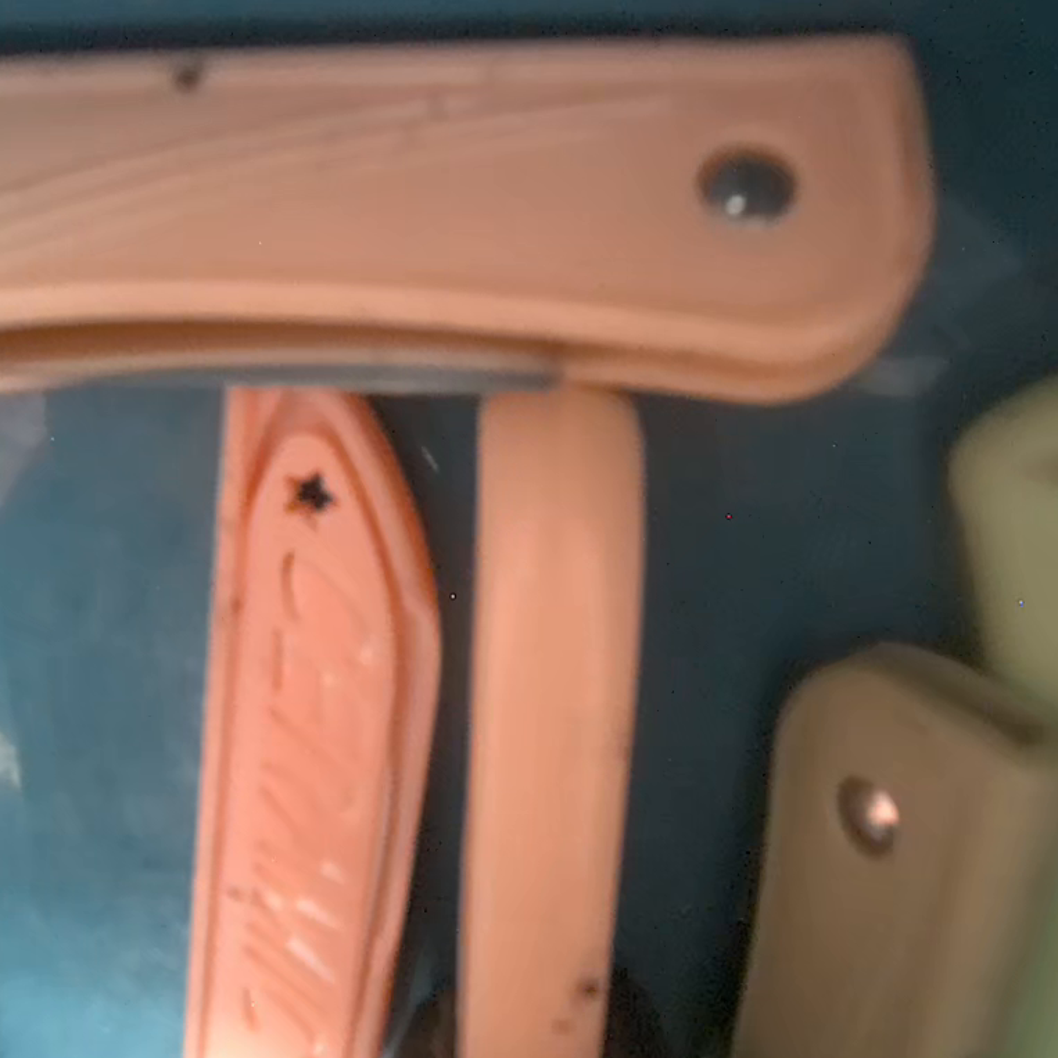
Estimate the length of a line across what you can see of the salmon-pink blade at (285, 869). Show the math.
Actual size ≈ 2.0 cm
Opposite edges: (196, 863), (412, 878)
Size in the image = √((412 − 196)² + (878 − 863)²) = 217 px
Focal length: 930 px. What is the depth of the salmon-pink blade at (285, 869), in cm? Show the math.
Depth = focal length × actual size ÷ size in the image = 930 × 2.0 ÷ 217 = 8.6 cm
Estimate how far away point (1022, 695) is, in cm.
7.3
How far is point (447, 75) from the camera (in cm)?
6.0
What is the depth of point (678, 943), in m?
0.09
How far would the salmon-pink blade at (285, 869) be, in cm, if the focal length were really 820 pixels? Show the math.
Depth = focal length × actual size ÷ size in the image = 820 × 2.0 ÷ 217 = 7.6 cm
